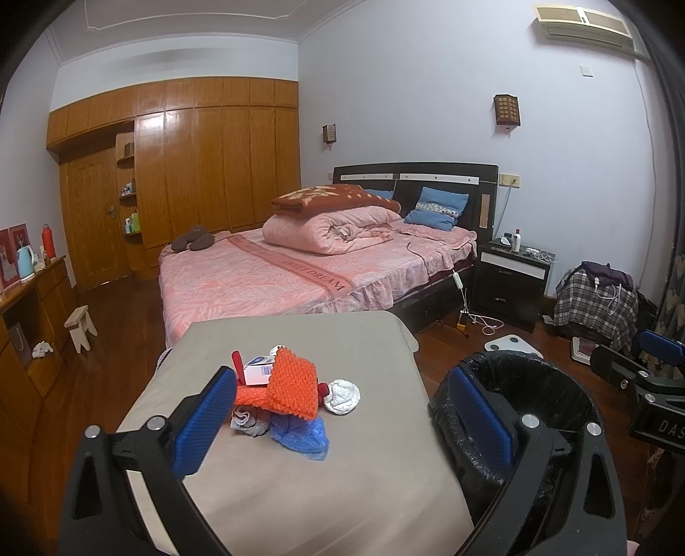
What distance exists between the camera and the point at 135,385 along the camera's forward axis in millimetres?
1072

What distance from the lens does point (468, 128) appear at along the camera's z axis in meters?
1.591

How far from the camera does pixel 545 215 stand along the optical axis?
136.4 centimetres

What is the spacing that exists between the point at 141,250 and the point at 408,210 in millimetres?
3150

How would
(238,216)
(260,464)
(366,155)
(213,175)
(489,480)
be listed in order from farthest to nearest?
(238,216)
(213,175)
(366,155)
(260,464)
(489,480)

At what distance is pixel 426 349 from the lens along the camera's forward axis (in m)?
1.327

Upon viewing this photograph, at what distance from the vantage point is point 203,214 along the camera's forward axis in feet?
9.351

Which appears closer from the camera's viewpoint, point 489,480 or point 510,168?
point 489,480

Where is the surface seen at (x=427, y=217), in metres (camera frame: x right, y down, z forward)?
(0.629, -0.554, 1.831)

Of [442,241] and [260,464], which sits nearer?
[260,464]

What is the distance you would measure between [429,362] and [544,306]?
1110 millimetres

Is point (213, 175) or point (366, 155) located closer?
point (366, 155)

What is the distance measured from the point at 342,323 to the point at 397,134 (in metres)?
2.218

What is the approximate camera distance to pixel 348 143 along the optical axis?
8.705ft

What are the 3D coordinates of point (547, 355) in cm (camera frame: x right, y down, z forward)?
(116.4, 36.3, 112.2)

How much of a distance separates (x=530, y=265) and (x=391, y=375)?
4.356ft

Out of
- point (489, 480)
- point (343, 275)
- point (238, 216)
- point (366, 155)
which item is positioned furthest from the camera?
point (238, 216)

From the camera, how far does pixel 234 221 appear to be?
3.154 meters

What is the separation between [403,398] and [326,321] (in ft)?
1.004

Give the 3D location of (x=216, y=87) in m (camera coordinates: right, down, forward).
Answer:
(-1.606, -2.594, 2.288)

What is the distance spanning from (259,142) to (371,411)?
358.8 cm

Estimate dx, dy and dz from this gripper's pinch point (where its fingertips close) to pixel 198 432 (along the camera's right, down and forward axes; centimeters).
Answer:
(-5.2, 1.6, -5.6)

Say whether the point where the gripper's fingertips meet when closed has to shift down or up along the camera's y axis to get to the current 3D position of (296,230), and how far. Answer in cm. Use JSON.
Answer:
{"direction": "up", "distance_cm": 36.4}

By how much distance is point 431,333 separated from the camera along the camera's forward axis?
1469mm

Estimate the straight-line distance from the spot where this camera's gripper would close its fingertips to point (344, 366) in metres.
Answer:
0.390

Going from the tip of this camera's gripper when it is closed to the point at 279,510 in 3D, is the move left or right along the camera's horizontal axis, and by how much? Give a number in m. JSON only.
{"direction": "left", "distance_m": 0.077}

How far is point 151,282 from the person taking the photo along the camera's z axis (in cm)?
253.1
